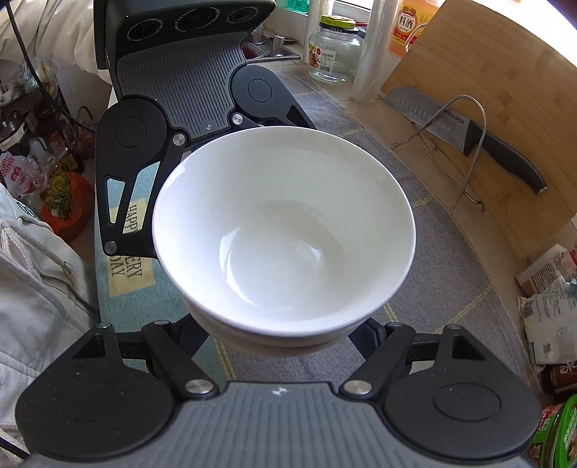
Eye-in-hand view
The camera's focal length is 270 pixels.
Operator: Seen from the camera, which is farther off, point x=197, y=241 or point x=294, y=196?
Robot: point x=294, y=196
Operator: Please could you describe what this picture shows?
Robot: A wide-angle view shows a white, rounded bowl-like object in front of black jointed machinery, above a grey surface with a knife, a glass jar and some packets around it.
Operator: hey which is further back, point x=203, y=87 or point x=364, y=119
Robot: point x=364, y=119
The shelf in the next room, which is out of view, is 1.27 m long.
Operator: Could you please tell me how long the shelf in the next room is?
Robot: The shelf in the next room is 1.27 m long.
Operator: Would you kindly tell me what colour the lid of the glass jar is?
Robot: The lid of the jar is green.
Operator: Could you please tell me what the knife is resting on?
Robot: The knife is resting on a light brown wooden surface.
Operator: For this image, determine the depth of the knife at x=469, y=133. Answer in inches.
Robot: 9.9
